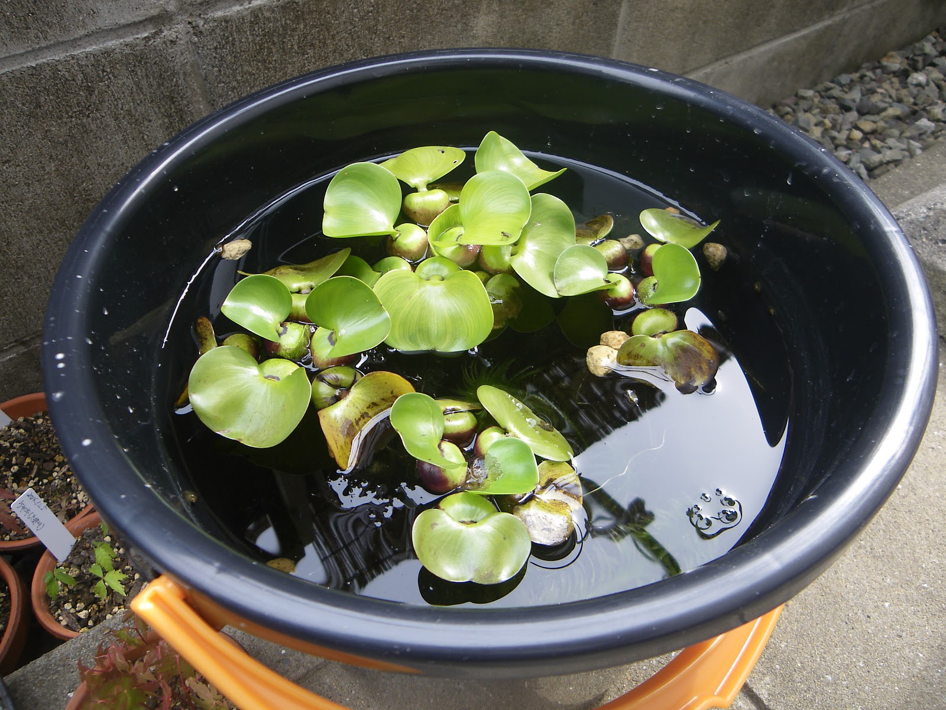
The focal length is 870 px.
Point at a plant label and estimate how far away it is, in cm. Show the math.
Position in the image: (44, 523)
Edge pixels: (20, 496), (68, 555)
Apparent span = sqrt((68 - 20)**2 + (555 - 496)**2) = 76 px
Physical span ~ 5.1 cm
Distance from the camera = focal length * physical span / apparent span = 870 * 5.1 / 76 = 58.4 cm
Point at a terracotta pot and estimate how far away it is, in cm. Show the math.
Position in the image: (49, 567)
Edge pixels: (41, 625), (75, 518)
Apparent span = sqrt((75 - 41)**2 + (625 - 518)**2) = 112 px
Physical span ~ 8.9 cm
Distance from the camera = focal length * physical span / apparent span = 870 * 8.9 / 112 = 69.1 cm
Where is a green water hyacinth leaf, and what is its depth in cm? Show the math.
Position in the image: (470, 541)
Edge pixels: (411, 528), (529, 552)
Apparent span = sqrt((529 - 411)**2 + (552 - 528)**2) = 120 px
Physical span ~ 5.7 cm
Distance from the camera = focal length * physical span / apparent span = 870 * 5.7 / 120 = 41.3 cm
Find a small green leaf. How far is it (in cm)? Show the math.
Position in the image: (248, 396)
Edge pixels: (187, 381), (305, 411)
Apparent span = sqrt((305 - 187)**2 + (411 - 381)**2) = 122 px
Physical span ~ 6.3 cm
Distance from the camera = focal length * physical span / apparent span = 870 * 6.3 / 122 = 44.9 cm
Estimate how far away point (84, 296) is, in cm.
42.4
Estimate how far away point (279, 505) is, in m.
0.450
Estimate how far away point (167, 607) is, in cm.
36.0
